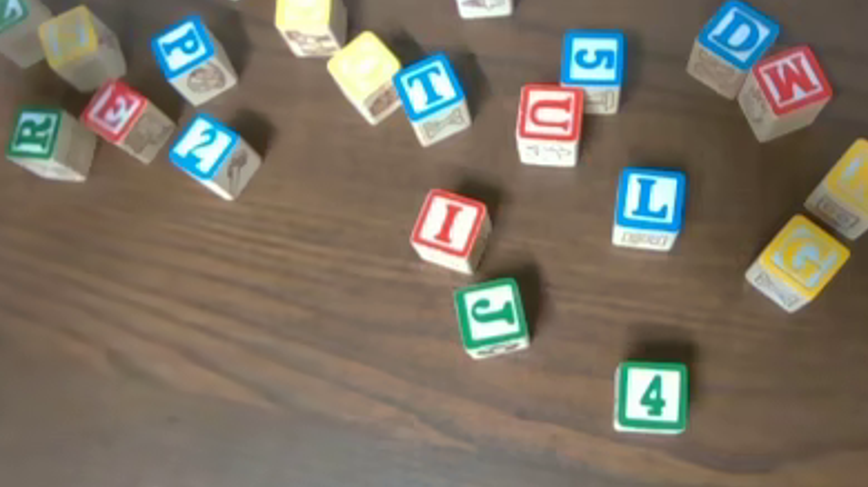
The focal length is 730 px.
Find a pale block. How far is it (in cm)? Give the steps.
Location: (452, 221)
Opposite edges: (419, 220), (486, 242)
Size in pixels = √((486 - 419)² + (242 - 220)²) = 71 px
Actual size ≈ 3.5 cm
Distance from the camera = focal length × actual size / size in pixels = 730 × 3.5 / 71 = 36.0 cm
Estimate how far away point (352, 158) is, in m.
0.397
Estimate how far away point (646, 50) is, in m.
0.389
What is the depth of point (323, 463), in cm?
36.5
